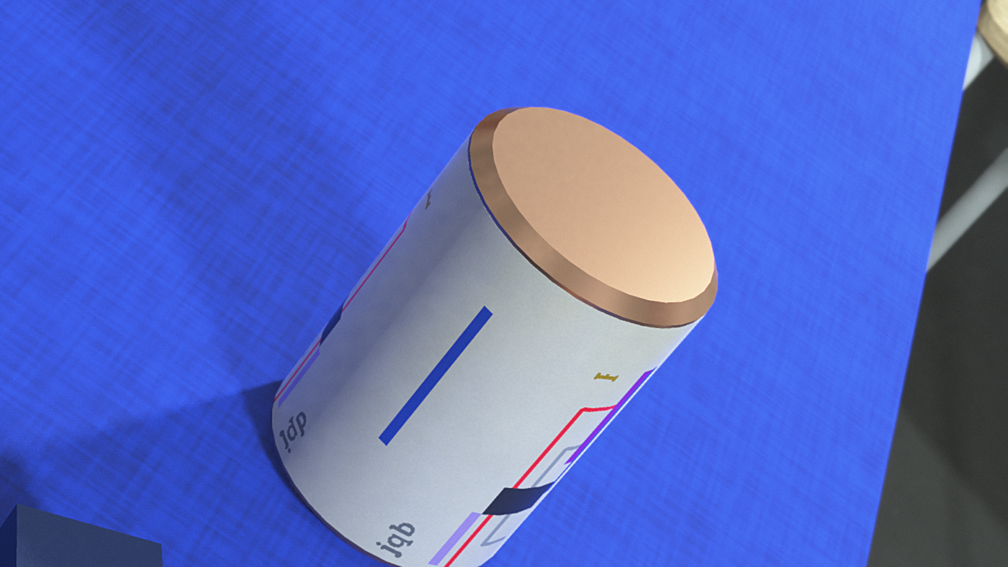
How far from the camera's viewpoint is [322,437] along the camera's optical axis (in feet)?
2.04

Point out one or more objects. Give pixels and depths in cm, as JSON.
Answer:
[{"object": "can", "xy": [492, 339], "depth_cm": 58.6}]

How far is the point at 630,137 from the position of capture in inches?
34.14

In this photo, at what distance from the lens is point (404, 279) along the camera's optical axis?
23.68 inches

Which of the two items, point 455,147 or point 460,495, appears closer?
point 460,495

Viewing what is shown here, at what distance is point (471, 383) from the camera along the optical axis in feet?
1.95

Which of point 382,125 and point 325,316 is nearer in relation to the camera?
point 325,316

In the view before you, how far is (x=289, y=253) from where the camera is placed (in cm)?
70.7

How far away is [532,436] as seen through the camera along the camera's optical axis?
0.60 m

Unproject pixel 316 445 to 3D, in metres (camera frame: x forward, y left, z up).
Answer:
(0.624, 0.048, -0.042)

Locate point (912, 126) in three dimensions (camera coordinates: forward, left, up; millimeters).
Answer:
(1006, -170, 65)

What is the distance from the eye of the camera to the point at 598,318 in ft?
1.90

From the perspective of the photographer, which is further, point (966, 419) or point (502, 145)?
point (966, 419)

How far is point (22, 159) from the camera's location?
0.67 metres

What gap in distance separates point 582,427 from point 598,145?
0.07m

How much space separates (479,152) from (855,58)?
462 mm

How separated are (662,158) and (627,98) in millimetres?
30
